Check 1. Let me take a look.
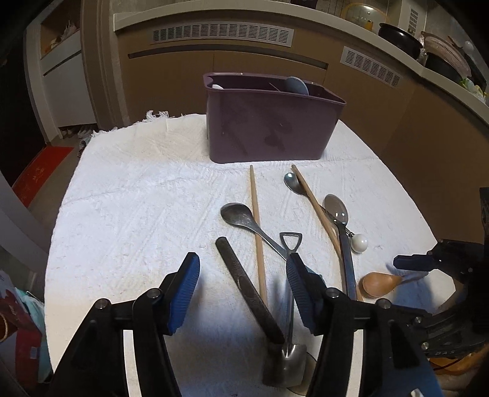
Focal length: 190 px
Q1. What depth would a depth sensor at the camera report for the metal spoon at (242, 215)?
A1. 19.7 centimetres

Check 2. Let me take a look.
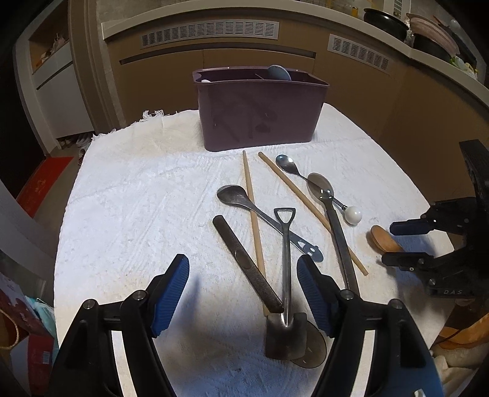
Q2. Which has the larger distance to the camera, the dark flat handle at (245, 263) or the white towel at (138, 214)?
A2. the white towel

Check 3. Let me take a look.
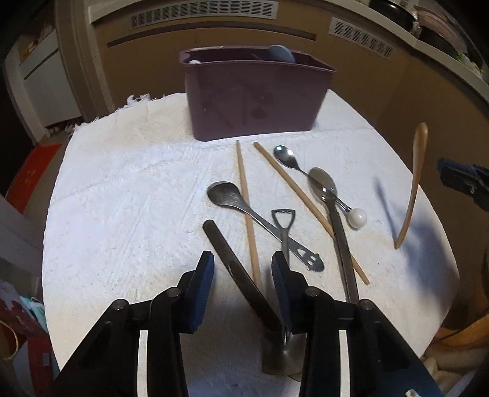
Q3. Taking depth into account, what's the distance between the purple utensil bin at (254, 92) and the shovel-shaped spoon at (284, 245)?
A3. 16.4 centimetres

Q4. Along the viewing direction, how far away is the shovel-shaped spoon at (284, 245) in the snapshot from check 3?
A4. 16.4 centimetres

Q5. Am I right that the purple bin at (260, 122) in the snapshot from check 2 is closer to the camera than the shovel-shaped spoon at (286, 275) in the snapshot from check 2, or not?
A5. no

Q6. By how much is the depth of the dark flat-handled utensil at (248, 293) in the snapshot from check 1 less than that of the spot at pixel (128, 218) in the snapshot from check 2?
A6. 3.8 centimetres

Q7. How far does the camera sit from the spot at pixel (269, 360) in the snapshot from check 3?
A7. 11.2 centimetres

